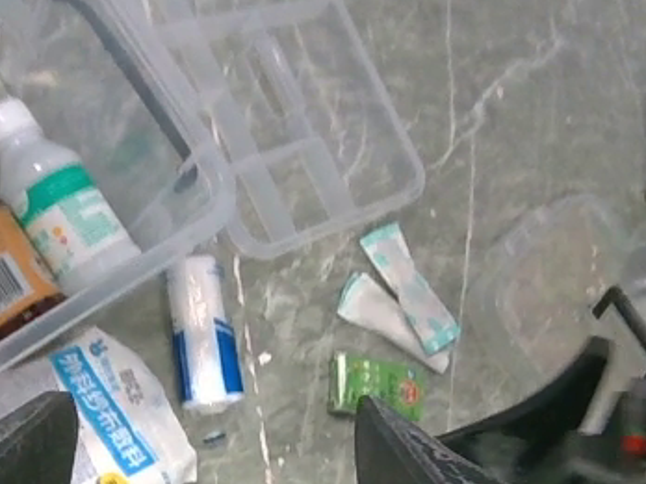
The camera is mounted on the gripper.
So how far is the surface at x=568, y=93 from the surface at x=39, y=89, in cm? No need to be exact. 45
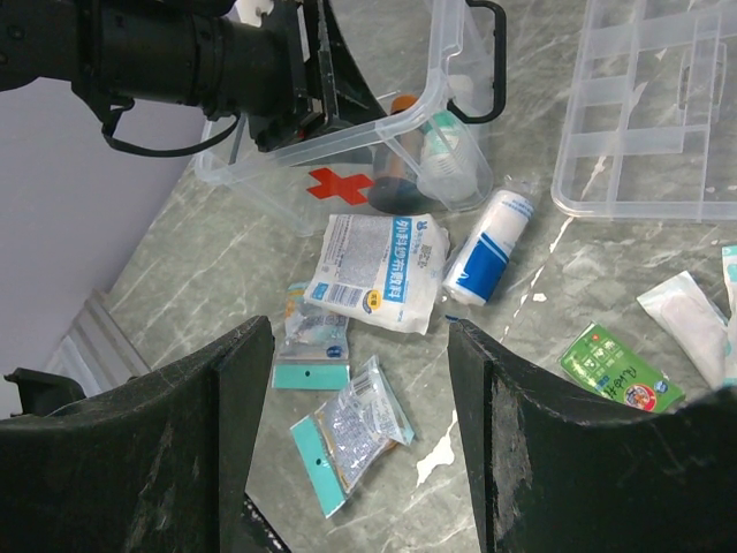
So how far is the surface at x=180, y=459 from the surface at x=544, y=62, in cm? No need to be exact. 40
